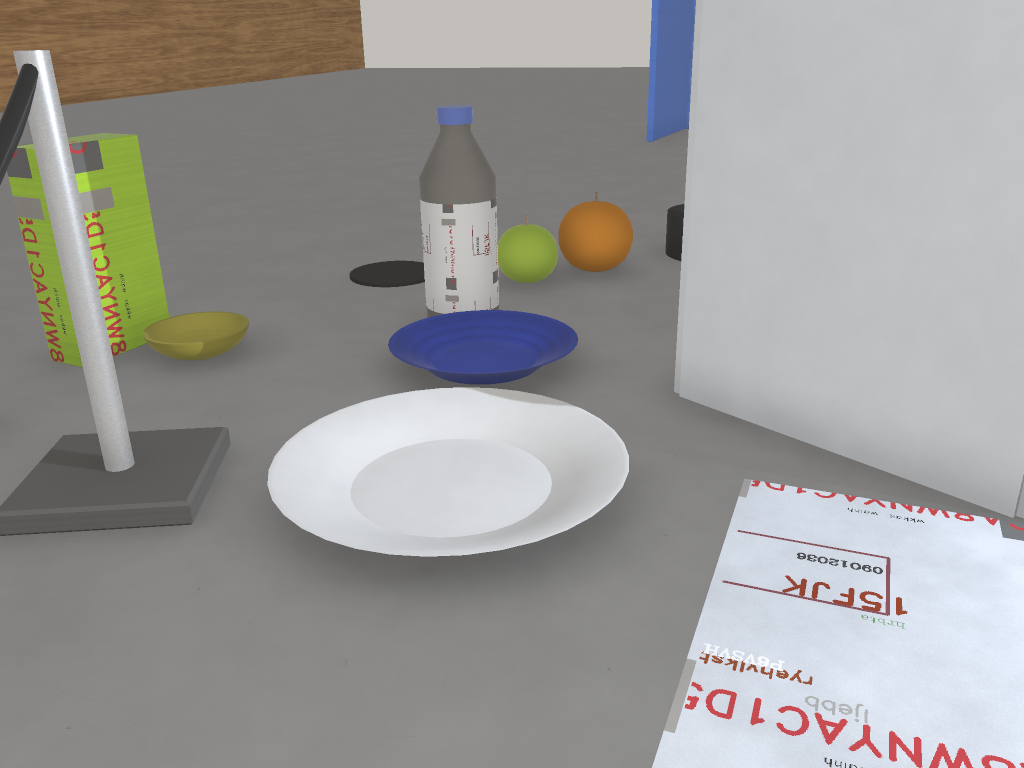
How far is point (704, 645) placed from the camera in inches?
14.92

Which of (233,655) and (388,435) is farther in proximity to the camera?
(388,435)

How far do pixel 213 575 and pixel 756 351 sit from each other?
353 millimetres

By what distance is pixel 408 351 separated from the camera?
0.685 m

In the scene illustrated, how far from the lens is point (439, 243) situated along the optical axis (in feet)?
2.438

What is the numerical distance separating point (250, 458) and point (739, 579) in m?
0.306

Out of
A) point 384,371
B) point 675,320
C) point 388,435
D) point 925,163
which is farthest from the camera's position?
point 675,320

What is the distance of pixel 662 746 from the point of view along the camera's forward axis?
1.073 ft

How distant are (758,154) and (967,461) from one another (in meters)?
0.212

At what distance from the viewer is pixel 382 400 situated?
1.900 feet

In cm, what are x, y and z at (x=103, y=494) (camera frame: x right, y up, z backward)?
(-22.4, -6.1, -48.1)

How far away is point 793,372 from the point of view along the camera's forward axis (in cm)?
55.0

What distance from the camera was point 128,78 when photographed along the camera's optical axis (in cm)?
339.3

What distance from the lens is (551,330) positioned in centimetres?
71.8

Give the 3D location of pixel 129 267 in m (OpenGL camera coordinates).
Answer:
(-0.315, 0.096, -0.725)

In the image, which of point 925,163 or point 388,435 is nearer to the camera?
point 925,163

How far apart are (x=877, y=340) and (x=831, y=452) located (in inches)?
3.15
